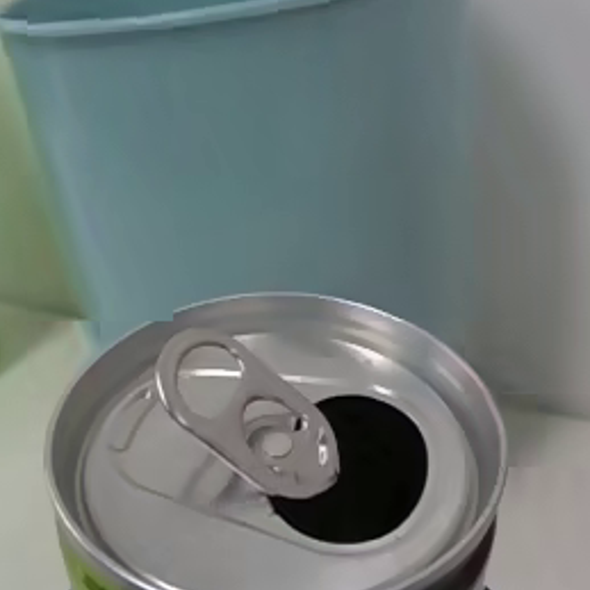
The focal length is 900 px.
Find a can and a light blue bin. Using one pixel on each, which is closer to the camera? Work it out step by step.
Can: at (288, 577), depth ≈ 9.9 cm
Light blue bin: at (333, 110), depth ≈ 25.4 cm
Compare the depths: 9.9 < 25.4
Closer: can
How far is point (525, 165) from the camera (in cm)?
37.5
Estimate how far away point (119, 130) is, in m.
0.258
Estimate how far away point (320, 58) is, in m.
0.245
